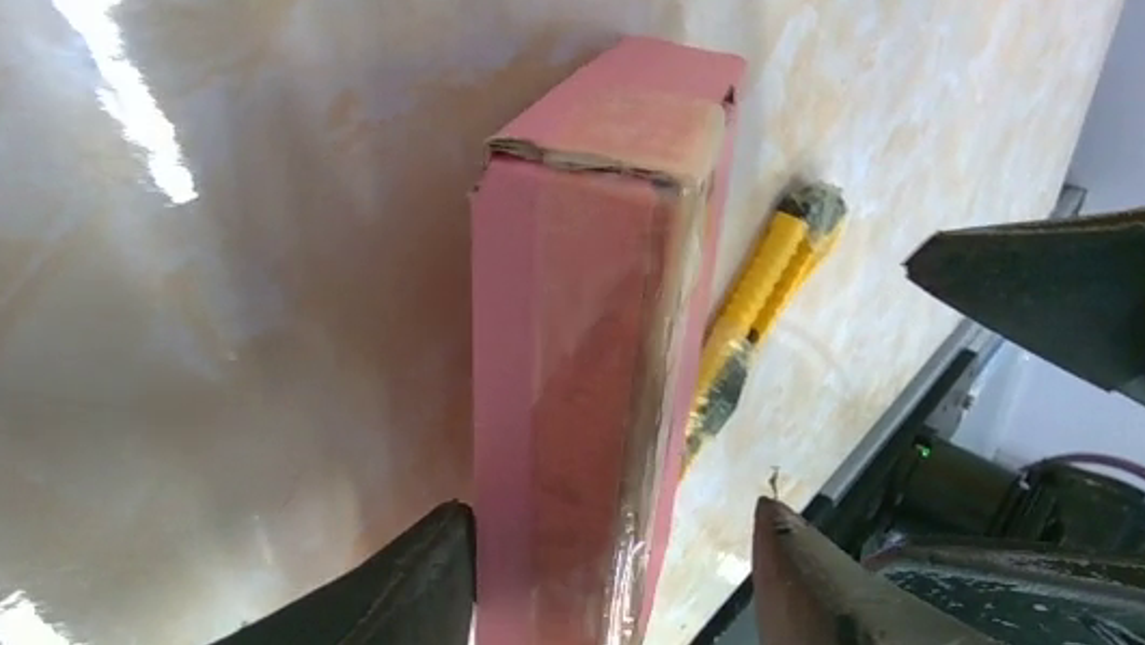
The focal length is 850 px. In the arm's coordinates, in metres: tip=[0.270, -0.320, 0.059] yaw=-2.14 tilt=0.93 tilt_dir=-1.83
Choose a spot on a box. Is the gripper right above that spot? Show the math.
Box: at (598, 197)
Going straight down, the gripper lands at: (440, 429)
Error right in the picture ≈ -0.010 m (measured parallel to the ground, though from here the point appears right of the landing spot)
Error up in the picture ≈ 0.065 m
Picture right, in the arm's axes = (cos(yaw), sin(yaw)) = (cos(-2.14), sin(-2.14)) = (-0.539, -0.842)
Picture up, in the arm's axes = (-sin(yaw), cos(yaw)) = (0.842, -0.539)
Move = error right × picture right + error up × picture up = -0.010 × (-0.539, -0.842) + 0.065 × (0.842, -0.539) = (0.060, -0.027) m
New position = tip + move = (0.270, -0.320) + (0.060, -0.027) = (0.330, -0.347) m
Distance to move = √(0.060² + (-0.027)²) = 0.066 m
Lined up (within 0.02 m)? 0.066 ≥ 0.02, so no
